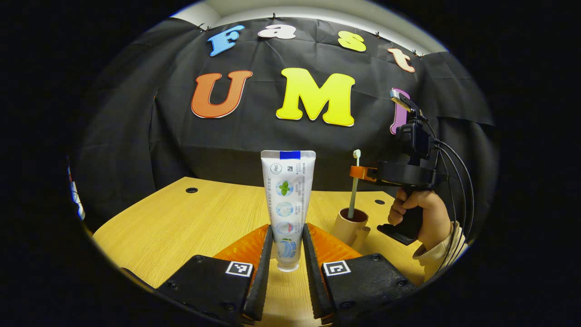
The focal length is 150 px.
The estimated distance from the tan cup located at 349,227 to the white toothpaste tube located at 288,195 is 22 cm.
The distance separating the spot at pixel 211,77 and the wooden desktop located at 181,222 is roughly 71 cm.
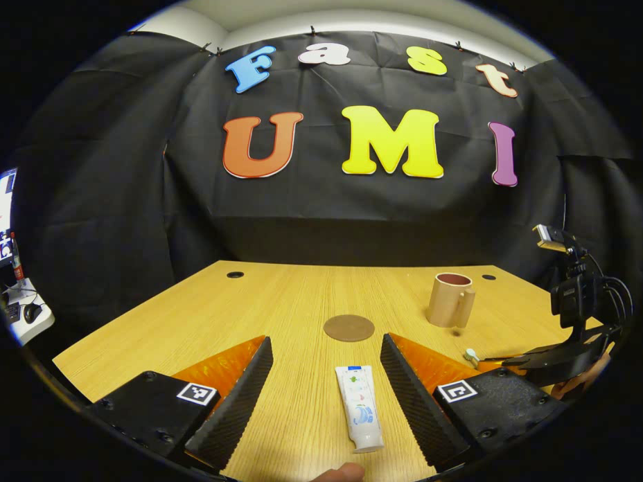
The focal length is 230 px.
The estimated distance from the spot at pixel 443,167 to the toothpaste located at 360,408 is 78 cm.
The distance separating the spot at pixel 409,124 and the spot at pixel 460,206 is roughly 37 cm.
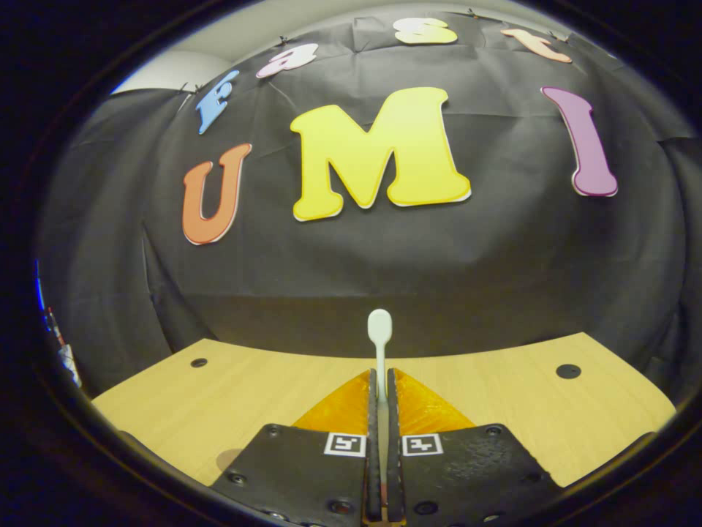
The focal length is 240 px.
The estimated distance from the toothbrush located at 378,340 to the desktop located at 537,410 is 31 cm.
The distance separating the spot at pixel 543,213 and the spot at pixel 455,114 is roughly 27 cm.
